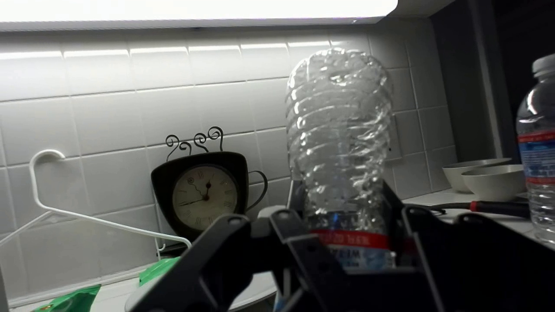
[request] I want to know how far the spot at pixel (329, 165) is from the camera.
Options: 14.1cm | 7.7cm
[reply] 14.1cm
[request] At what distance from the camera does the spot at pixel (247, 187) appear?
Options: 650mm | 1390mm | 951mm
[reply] 650mm
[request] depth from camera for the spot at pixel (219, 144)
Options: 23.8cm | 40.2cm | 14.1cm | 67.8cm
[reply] 67.8cm
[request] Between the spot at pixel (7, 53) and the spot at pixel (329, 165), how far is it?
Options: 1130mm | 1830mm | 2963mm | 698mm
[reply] 698mm
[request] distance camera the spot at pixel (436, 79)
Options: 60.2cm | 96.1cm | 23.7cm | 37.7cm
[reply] 96.1cm
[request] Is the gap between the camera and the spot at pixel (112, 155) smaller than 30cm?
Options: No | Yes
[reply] No
